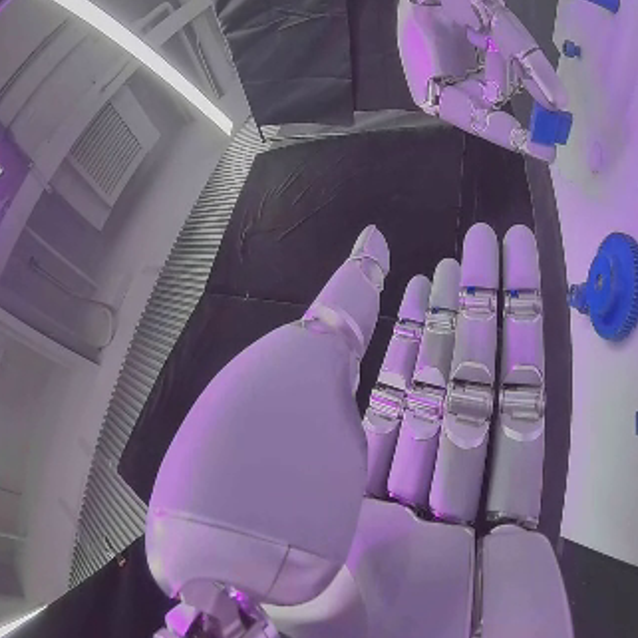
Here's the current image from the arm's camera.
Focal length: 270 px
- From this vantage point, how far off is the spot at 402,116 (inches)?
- The spot at 402,116 lies at roughly 44.1 inches from the camera.
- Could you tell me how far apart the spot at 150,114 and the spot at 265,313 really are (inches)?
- The actual distance between the spot at 150,114 and the spot at 265,313 is close to 78.6 inches.
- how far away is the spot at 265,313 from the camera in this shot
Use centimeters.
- In this image, the depth of the spot at 265,313 is roughly 99.9 centimeters.
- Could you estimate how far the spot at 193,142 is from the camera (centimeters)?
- Looking through the camera, the spot at 193,142 is about 199.5 centimeters away.
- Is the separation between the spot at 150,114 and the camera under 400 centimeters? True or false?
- true
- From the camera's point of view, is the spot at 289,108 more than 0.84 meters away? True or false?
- true
